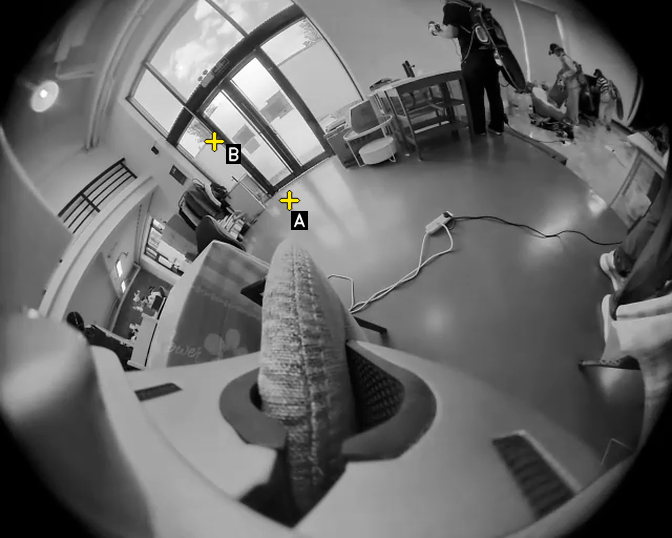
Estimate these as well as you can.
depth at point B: 224 centimetres
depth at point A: 255 centimetres
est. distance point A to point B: 223 centimetres
